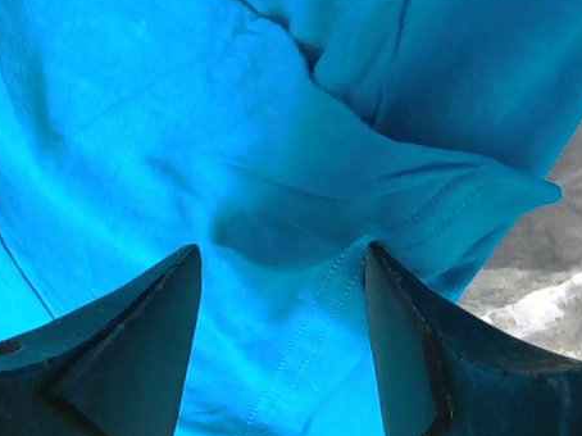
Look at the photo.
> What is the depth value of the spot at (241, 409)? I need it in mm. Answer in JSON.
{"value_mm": 205}
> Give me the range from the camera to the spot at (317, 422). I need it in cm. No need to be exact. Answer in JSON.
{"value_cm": 20}
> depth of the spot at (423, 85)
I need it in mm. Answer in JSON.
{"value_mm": 115}
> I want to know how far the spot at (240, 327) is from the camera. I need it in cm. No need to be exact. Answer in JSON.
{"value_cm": 18}
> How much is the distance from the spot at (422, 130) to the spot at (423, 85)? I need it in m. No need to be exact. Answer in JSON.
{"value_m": 0.01}
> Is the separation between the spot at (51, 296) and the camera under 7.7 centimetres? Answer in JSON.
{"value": false}
